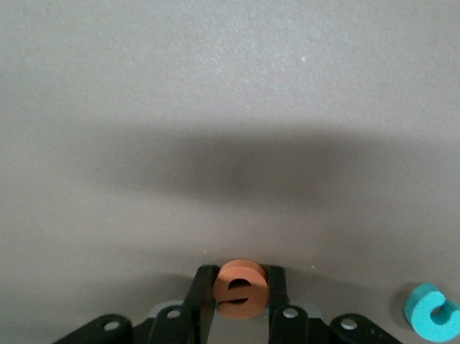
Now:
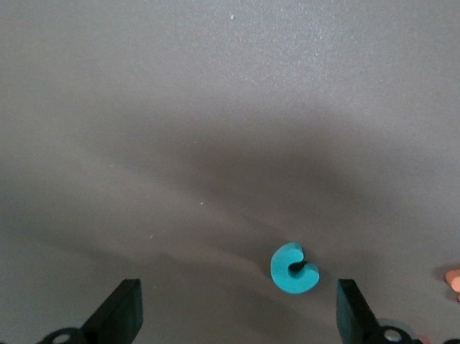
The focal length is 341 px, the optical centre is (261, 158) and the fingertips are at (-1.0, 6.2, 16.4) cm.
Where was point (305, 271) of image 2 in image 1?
[450, 314]
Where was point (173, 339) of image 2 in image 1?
out of view
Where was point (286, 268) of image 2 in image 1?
[429, 314]
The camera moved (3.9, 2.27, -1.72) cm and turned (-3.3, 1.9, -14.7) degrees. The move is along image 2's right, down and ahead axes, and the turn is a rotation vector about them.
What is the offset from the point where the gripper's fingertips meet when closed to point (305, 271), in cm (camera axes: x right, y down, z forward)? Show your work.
In image 1: (450, 314)
Lens distortion: small
Corrected for the turn = (450, 314) rotated by (3.3, -1.9, 14.7) degrees = (390, 328)
Shift in x = 390 − 305 = 85 px
Pixels from centre = 390 − 261 = 129 px
Depth = (focal length × move right − pixels from centre × move ahead) ÷ shift = (341 × 3.9 − 129 × (-1.72)) ÷ 85 = (1329.9 − (-221.88)) ÷ 85 = 1551.78 ÷ 85 = 18.3 cm
Right of the camera = (x − centre x) × depth ÷ focal length = (305 − 261) × 18.3 ÷ 341 = 2.4 cm
Down from the camera = (y − centre y) × depth ÷ focal length = (271 − 158) × 18.3 ÷ 341 = 6.1 cm
From the fingertips = (right, down, depth) − fingertips = (2.4, 6.1, 18.3) − (-1.0, 6.2, 16.4) = (3.4, -0.1, 1.9) cm
Between the fingers? no
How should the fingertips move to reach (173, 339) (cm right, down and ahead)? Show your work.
In image 1: out of view, so can't triangulate
Estimated depth ≈ 19.3 cm
Right of the camera = (x − centre x) × depth ÷ focal length = (173 − 261) × 19.3 ÷ 341 = -5.0 cm
Down from the camera = (y − centre y) × depth ÷ focal length = (339 − 158) × 19.3 ÷ 341 = 10.2 cm
From the fingertips = (right, down, depth) − fingertips = (-5.0, 10.2, 19.3) − (-1.0, 6.2, 16.4) = (-4.0, 4.0, 2.9) cm
Between the fingers? no
